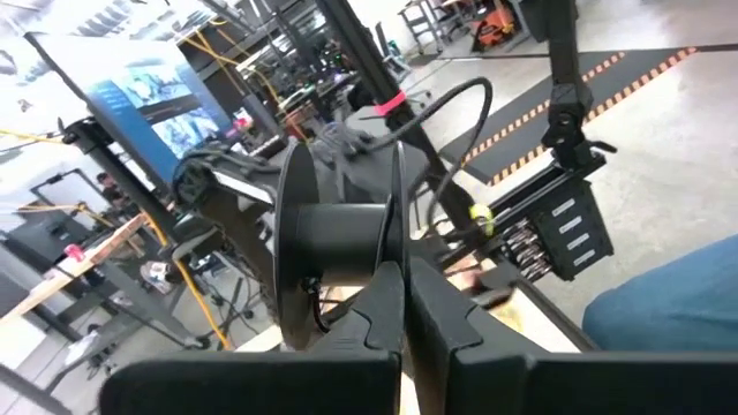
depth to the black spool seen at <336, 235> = 0.131 metres
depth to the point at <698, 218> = 1.339 metres
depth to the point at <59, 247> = 3.271 metres
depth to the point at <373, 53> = 0.551 metres
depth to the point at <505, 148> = 2.554 metres
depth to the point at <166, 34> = 3.944 metres
